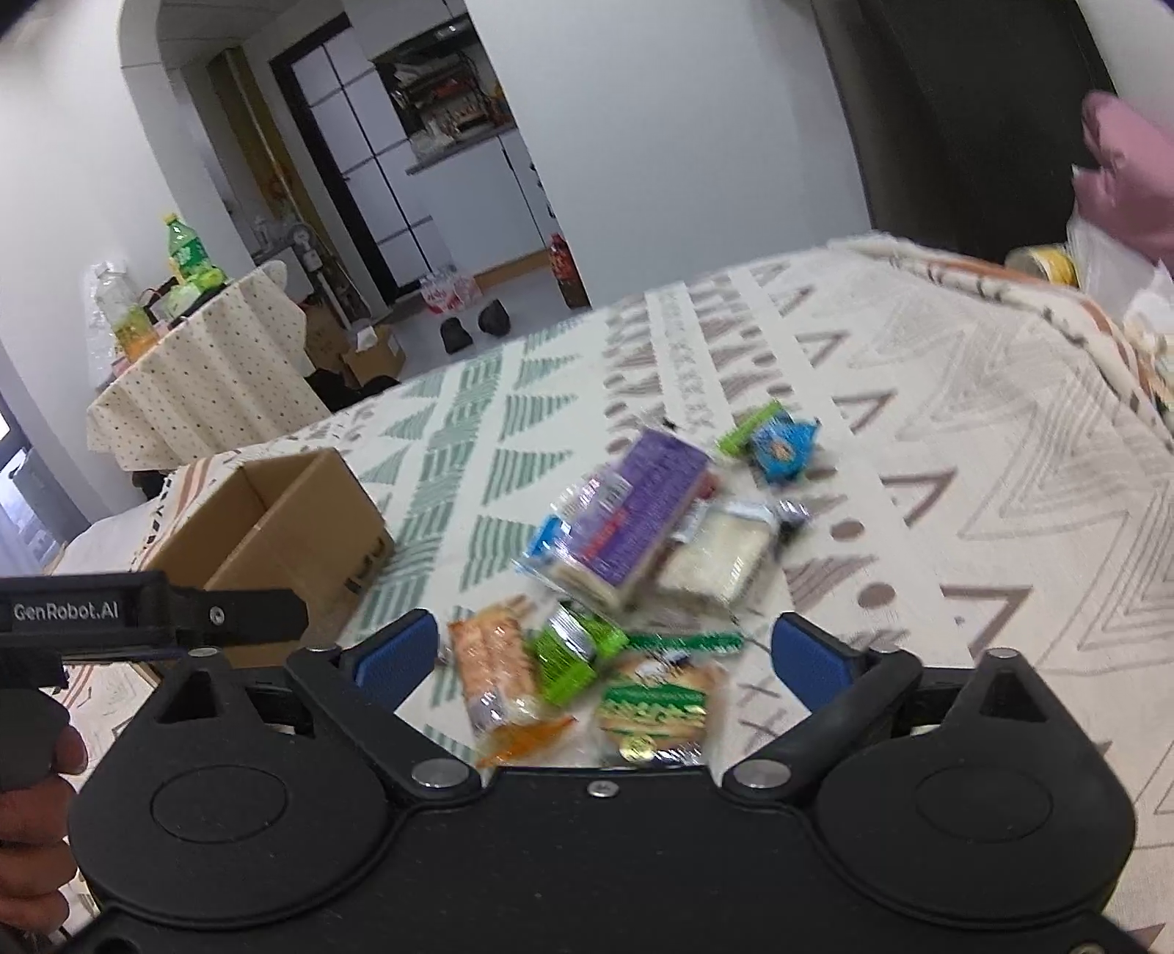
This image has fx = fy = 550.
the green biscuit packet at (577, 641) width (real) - 46mm
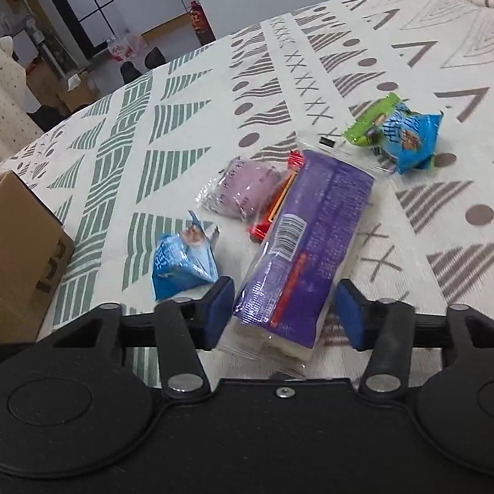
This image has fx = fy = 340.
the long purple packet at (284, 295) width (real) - 34mm
